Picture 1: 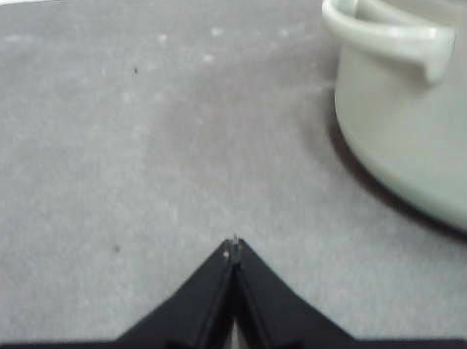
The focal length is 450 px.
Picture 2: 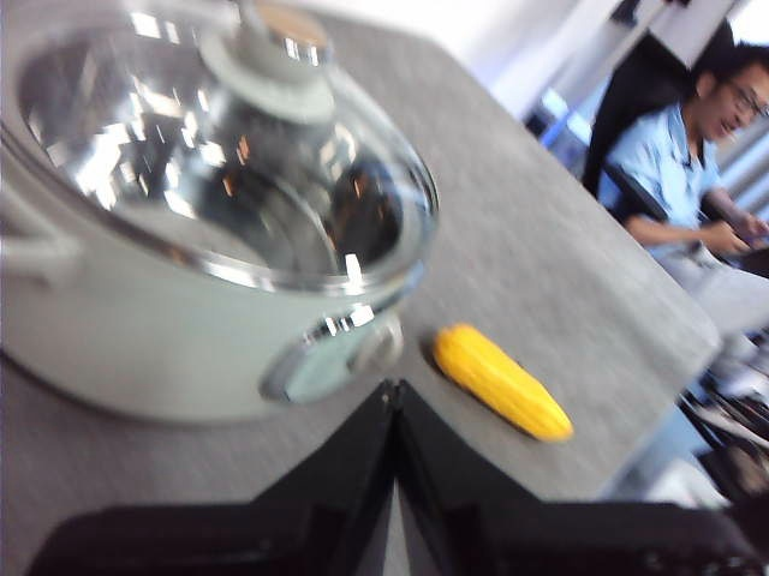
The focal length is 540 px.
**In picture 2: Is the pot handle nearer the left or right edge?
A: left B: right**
A

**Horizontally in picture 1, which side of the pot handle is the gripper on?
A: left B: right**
A

